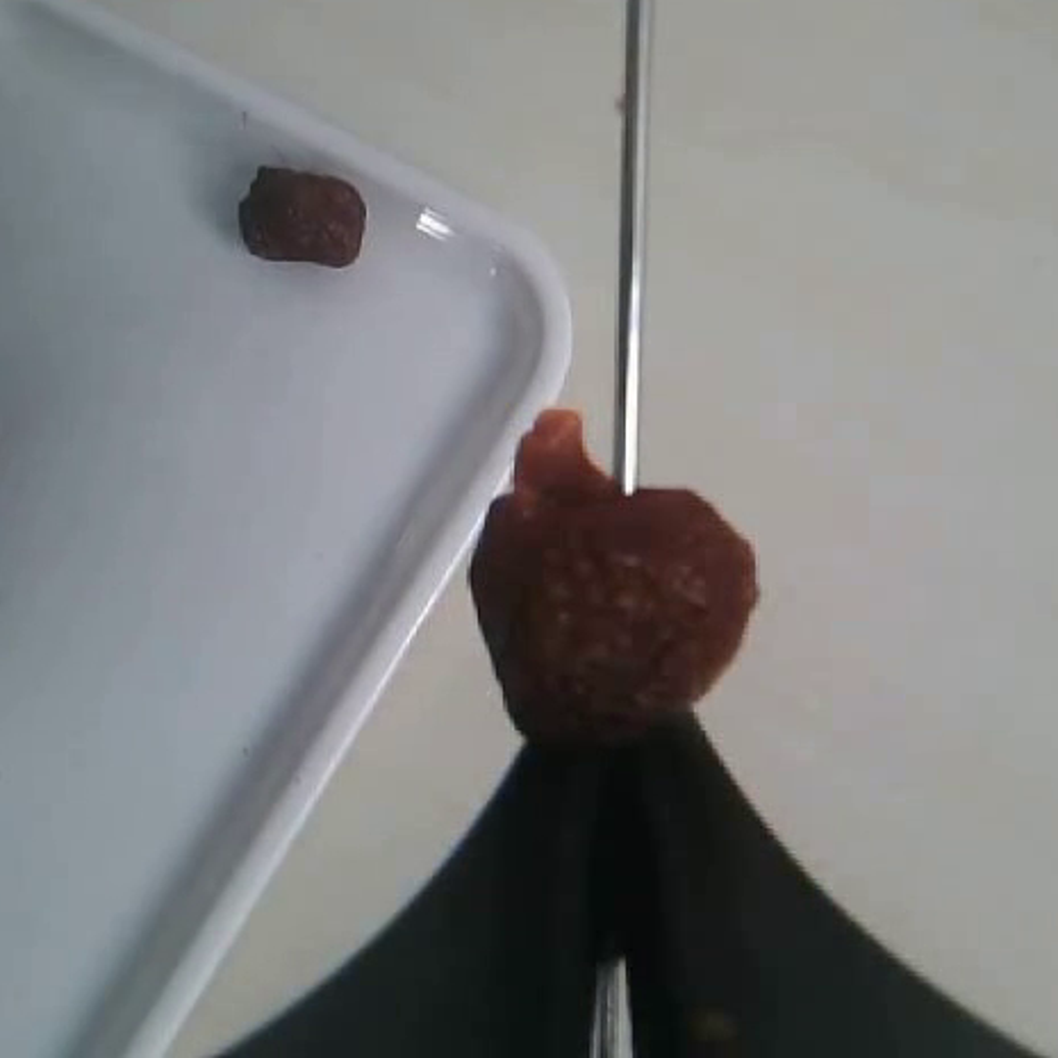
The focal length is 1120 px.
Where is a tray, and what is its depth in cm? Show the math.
Pixel: (246, 456)
Endpoints: (227, 78), (227, 943)
Apparent size = 943 - 78 = 865 px
Real size ~ 18.8 cm
Distance = focal length * real size / apparent size = 1120 * 18.8 / 865 = 24.3 cm
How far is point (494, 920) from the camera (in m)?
0.075
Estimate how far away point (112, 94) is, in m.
0.268
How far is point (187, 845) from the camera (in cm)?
23.2
